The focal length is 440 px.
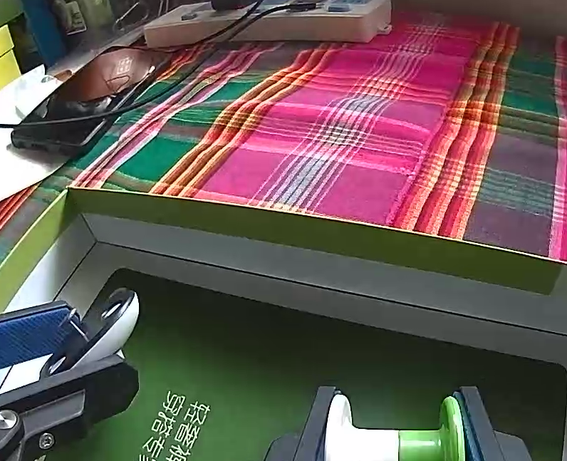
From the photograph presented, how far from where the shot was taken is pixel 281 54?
0.339 m

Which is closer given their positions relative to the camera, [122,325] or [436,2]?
[122,325]

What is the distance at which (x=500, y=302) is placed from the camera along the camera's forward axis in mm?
122

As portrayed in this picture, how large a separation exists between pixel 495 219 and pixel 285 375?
109 mm

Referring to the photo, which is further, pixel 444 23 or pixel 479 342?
pixel 444 23

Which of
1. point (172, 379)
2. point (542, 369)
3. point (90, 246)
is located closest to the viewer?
point (542, 369)

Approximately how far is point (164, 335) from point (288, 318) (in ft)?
0.158

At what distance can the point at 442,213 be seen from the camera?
0.583 feet

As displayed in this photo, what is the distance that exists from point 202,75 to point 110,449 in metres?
0.285

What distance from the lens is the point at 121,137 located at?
0.285 metres

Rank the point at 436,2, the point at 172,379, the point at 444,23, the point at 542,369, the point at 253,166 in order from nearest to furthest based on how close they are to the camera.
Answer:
1. the point at 542,369
2. the point at 172,379
3. the point at 253,166
4. the point at 444,23
5. the point at 436,2

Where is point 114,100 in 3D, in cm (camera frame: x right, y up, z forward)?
(-13.5, 10.2, 31.5)

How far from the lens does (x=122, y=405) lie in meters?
0.128

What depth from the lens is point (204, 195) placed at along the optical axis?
21.5 cm

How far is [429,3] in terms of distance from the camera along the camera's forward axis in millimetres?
410

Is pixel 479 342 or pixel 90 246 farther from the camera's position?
pixel 90 246

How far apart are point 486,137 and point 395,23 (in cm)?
21.2

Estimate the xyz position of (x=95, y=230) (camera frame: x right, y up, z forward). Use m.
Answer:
(-0.091, 0.003, 0.198)

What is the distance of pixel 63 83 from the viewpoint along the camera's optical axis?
324mm

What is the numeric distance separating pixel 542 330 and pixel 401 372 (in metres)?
0.049

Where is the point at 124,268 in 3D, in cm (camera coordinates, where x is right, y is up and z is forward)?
(-7.2, -1.5, 18.7)

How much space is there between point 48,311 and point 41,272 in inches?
1.80

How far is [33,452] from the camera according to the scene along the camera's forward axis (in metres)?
0.092
